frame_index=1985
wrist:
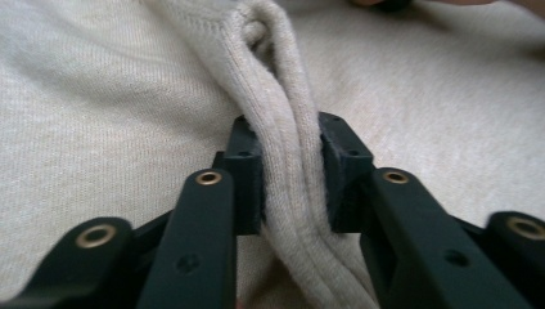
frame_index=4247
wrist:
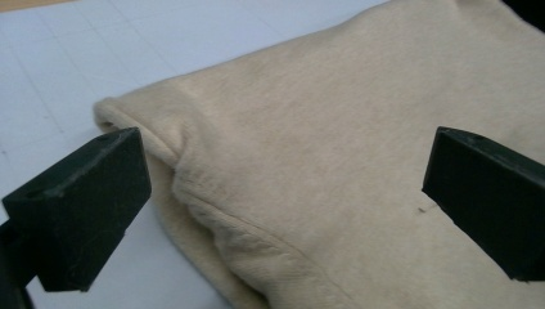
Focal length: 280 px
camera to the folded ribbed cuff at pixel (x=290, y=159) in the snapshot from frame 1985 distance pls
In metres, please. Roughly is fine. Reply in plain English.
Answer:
I'd estimate 0.09 meters.
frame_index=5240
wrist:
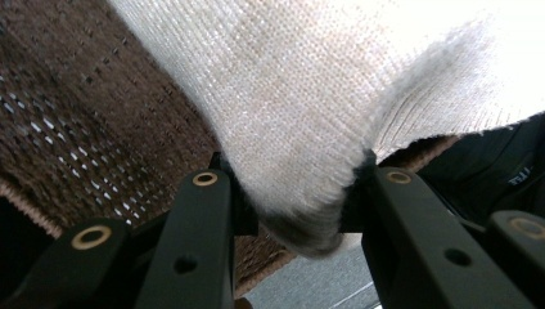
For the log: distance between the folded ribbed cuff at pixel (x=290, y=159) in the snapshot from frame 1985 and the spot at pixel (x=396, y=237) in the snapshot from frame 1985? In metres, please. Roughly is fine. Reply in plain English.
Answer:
Roughly 0.04 meters in a straight line.
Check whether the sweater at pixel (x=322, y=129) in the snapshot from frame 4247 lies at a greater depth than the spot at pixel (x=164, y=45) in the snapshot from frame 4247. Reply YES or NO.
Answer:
NO
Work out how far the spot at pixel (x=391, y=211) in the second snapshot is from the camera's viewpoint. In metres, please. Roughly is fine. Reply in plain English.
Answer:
The camera is 0.17 meters from the spot at pixel (x=391, y=211) in the second snapshot.
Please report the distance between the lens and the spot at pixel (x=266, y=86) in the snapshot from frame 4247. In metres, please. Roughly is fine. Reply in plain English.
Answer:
About 0.20 meters.
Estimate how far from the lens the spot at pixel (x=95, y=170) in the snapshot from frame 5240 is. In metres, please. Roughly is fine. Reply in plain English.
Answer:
It's roughly 0.21 meters from the lens.
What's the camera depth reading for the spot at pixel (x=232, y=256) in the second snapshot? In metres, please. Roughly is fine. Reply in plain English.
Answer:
Its depth is about 0.13 meters.
